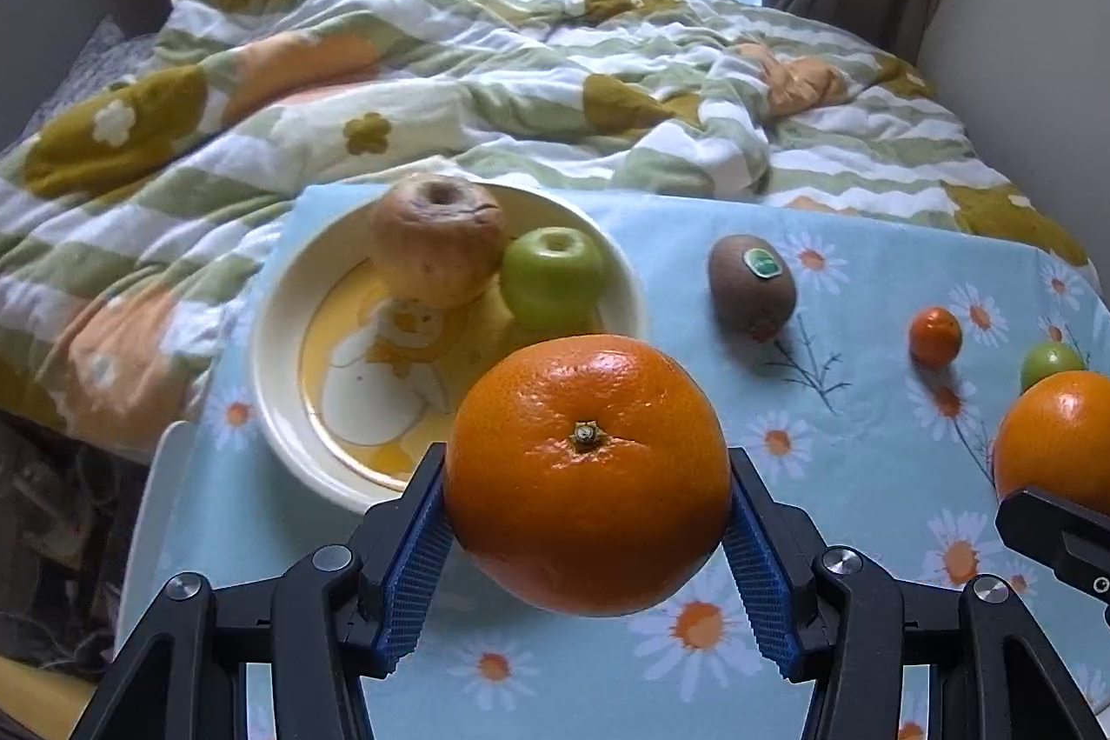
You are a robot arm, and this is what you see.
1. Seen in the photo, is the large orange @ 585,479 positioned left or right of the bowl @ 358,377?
Right.
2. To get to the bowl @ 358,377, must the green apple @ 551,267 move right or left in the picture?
Left.
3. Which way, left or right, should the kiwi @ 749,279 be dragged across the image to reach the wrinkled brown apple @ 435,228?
Left.
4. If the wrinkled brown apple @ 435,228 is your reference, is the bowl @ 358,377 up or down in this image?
Down.
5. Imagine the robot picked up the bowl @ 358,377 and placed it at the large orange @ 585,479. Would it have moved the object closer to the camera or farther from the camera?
Closer.
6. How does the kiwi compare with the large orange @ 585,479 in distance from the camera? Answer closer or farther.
Farther.
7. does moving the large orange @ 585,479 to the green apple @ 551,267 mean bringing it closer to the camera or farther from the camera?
Farther.
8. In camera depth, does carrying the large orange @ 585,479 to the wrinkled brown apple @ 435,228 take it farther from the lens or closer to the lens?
Farther.
